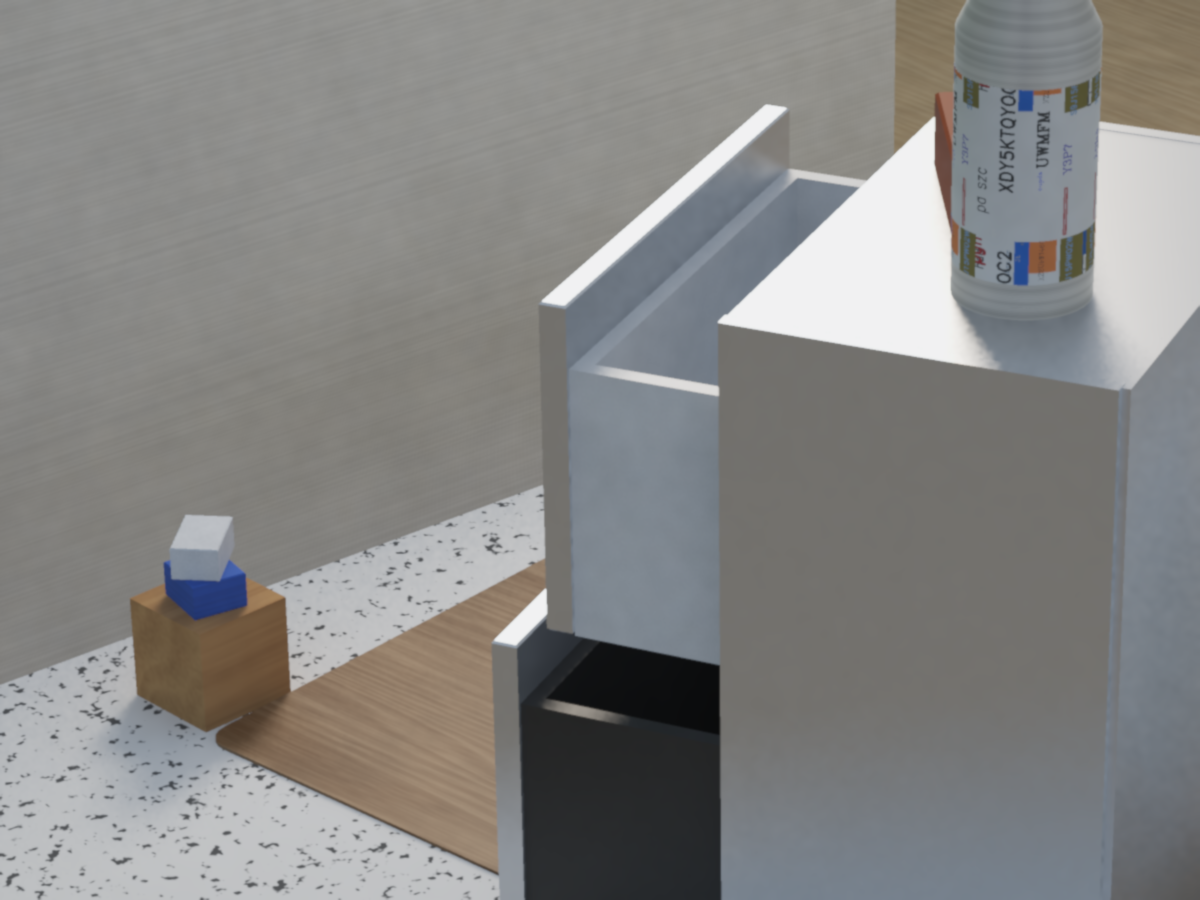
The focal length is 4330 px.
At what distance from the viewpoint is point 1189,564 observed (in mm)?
1763

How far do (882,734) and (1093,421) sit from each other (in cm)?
17.7

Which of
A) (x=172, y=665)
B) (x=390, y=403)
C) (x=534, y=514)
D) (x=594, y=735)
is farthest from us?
(x=390, y=403)

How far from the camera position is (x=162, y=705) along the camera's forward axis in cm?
210.8

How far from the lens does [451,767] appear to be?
2.049m

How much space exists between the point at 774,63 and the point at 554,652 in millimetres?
796

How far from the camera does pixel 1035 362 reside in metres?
1.664

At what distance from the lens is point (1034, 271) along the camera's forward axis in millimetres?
1690

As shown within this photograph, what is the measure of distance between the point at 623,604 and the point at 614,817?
10.4 centimetres

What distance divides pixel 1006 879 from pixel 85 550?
773 mm

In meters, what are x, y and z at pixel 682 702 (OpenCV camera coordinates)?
(0.038, 0.116, 1.990)

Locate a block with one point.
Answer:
(208,592)

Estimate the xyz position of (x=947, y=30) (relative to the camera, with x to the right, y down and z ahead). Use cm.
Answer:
(39.2, -47.3, 487.5)

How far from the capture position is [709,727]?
2028 millimetres

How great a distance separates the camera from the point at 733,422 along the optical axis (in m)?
1.718

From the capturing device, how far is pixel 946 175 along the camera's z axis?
1787 mm

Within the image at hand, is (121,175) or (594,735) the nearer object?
(594,735)

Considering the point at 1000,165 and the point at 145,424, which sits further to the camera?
the point at 145,424
